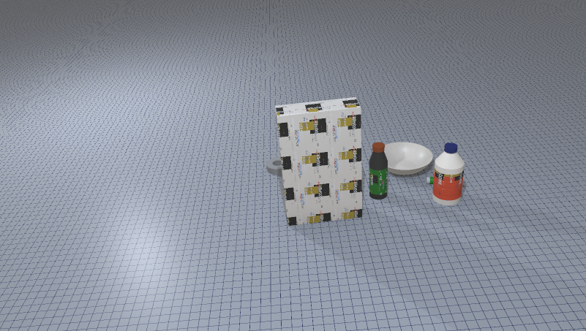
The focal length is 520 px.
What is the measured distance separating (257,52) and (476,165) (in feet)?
4.34

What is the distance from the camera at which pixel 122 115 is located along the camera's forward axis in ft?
6.38

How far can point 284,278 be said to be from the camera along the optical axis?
43.83 inches

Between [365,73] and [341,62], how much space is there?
17.5 centimetres

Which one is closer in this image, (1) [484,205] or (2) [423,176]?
(1) [484,205]

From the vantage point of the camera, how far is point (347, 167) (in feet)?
3.96

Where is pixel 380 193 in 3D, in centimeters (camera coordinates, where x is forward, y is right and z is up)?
(133.2, 22.3, -7.3)

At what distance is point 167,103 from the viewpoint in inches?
79.05

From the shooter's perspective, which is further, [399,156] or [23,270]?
[399,156]

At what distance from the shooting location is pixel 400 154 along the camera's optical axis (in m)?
1.51

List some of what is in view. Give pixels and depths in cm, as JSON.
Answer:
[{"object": "bottle", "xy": [378, 172], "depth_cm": 129.9}, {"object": "bowl", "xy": [407, 157], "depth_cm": 149.9}, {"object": "box", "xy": [321, 160], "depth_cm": 119.0}]

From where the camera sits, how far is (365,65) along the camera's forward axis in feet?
7.22

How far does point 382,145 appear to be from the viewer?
1.28m

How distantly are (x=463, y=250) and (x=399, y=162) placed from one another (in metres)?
0.40

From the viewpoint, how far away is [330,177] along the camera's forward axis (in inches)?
47.84

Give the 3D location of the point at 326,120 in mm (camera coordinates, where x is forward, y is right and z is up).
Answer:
(1141, 73, 97)

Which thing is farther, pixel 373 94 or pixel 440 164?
pixel 373 94

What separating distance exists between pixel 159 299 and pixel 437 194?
70.1 centimetres
